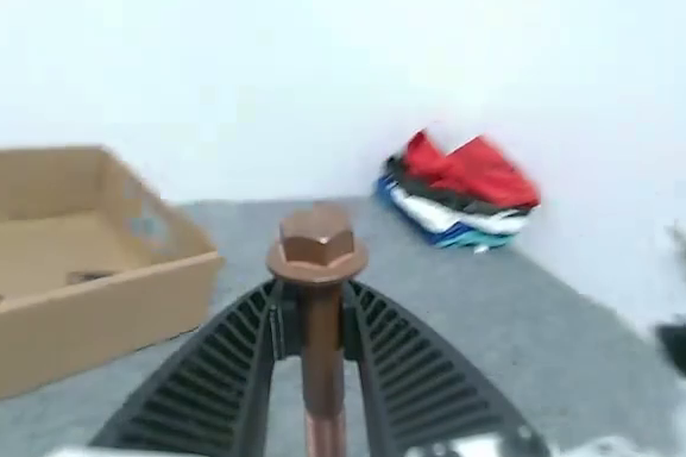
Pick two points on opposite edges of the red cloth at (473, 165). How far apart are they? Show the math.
True size: about 17.8 cm
Edges: (408, 146), (531, 183)
Size in the image = sqrt((531 - 408)^2 + (183 - 146)^2) = 128 px
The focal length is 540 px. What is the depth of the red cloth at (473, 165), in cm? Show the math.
Depth = focal length * true size / size in the image = 540 * 17.8 / 128 = 75.1 cm
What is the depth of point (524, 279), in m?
0.689
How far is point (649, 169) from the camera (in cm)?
64.1
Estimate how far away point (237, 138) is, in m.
0.588
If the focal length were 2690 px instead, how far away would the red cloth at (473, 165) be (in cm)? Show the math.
Depth = focal length * true size / size in the image = 2690 * 17.8 / 128 = 374.1 cm
